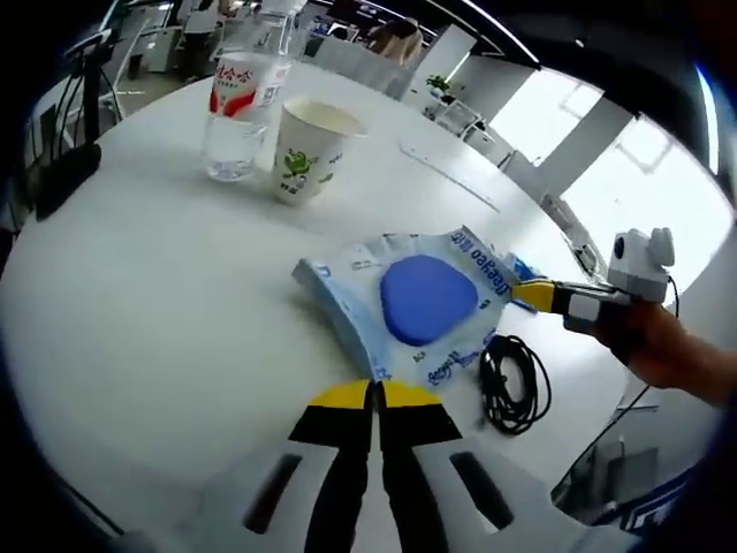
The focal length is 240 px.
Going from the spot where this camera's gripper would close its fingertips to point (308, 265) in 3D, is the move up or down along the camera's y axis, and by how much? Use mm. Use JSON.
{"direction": "up", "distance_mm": 56}

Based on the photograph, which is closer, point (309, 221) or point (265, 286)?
point (265, 286)

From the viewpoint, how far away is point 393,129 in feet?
1.582

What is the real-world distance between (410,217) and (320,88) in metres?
0.484

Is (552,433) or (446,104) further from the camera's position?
(446,104)

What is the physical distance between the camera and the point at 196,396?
9.0cm

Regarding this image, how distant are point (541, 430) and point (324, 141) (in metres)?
0.363

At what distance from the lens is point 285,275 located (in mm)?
160

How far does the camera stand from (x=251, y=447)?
0.296 ft

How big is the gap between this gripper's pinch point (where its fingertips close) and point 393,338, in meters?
0.045

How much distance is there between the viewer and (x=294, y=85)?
40.9cm

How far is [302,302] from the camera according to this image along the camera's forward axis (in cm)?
15.5

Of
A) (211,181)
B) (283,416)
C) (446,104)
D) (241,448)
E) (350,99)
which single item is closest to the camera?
(241,448)

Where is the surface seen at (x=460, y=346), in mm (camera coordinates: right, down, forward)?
(67, 56, 180)

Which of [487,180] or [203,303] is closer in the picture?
[203,303]

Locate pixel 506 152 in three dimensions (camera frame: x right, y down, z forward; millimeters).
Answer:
(2029, -1906, 3050)

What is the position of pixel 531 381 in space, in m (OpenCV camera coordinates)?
(0.176, 0.121, 0.215)

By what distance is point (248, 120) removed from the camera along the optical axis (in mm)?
135

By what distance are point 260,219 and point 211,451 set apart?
16.5cm

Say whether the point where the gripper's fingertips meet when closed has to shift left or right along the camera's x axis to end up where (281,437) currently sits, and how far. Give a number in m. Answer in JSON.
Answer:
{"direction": "left", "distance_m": 0.048}

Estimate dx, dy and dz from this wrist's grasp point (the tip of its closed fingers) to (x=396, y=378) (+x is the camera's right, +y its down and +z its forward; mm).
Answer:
(16, 17, 24)

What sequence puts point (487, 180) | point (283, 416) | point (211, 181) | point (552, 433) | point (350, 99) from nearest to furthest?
point (283, 416) < point (211, 181) < point (552, 433) < point (350, 99) < point (487, 180)

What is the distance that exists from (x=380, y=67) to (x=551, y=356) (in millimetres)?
1146

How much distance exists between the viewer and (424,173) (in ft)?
1.304

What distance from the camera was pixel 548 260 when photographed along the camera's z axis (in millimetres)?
561

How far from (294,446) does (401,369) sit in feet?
0.353

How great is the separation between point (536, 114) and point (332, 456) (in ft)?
14.406
